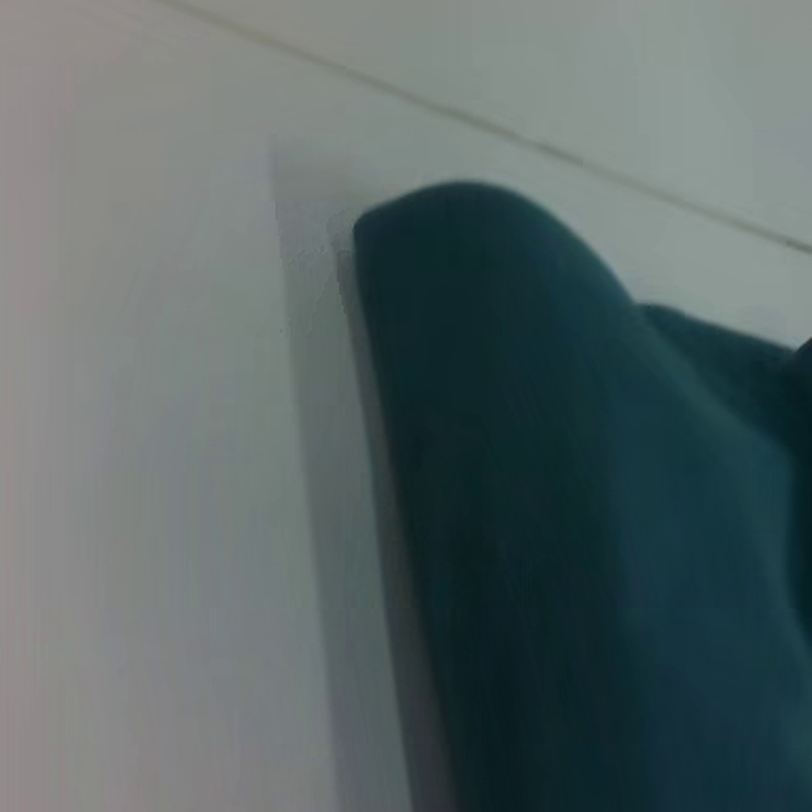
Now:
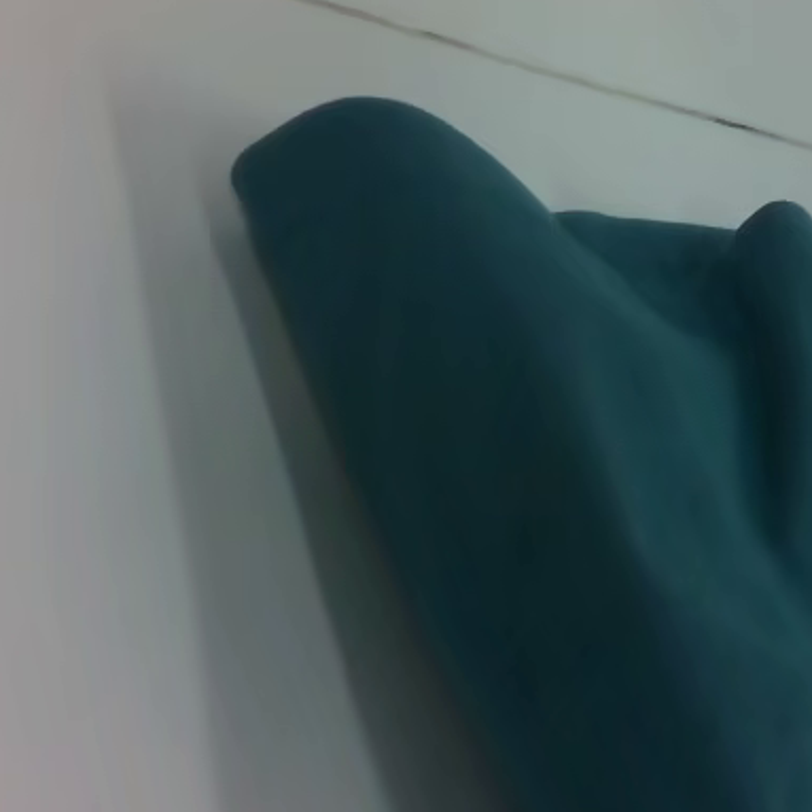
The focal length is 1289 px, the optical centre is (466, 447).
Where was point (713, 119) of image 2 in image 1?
[783, 241]
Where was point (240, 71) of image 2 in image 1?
[390, 167]
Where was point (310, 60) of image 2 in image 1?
[447, 162]
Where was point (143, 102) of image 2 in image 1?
[311, 190]
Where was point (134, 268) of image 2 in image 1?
[301, 337]
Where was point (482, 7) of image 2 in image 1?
[591, 124]
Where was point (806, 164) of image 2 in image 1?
out of view
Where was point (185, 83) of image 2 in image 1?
[345, 176]
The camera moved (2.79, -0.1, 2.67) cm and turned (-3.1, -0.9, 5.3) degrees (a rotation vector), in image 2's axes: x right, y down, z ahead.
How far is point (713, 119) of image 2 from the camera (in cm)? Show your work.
Match in image 1: (783, 241)
Lens distortion: small
With the camera's turn undone = (783, 241) rotated by (3.1, 0.9, -5.3) degrees = (784, 138)
Shift in x = 784 − 713 = 71 px
Pixels from centre = 784 − 466 = 318 px
Depth = (focal length × move right − pixels from centre × move ahead) ÷ shift = (1289 × 2.79 − 318 × 2.67) ÷ 71 = (3596.31 − 849.06) ÷ 71 = 2747.25 ÷ 71 = 38.7 cm
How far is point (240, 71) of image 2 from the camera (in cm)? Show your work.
Match in image 1: (390, 167)
Lens distortion: small
With the camera's turn undone = (390, 167) rotated by (3.1, 0.9, -5.3) degrees = (380, 101)
Shift in x = 380 − 240 = 140 px
Pixels from centre = 380 − 466 = -86 px
Depth = (focal length × move right − pixels from centre × move ahead) ÷ shift = (1289 × 2.79 − (-86) × 2.67) ÷ 140 = (3596.31 − (-229.62)) ÷ 140 = 3825.93 ÷ 140 = 27.3 cm
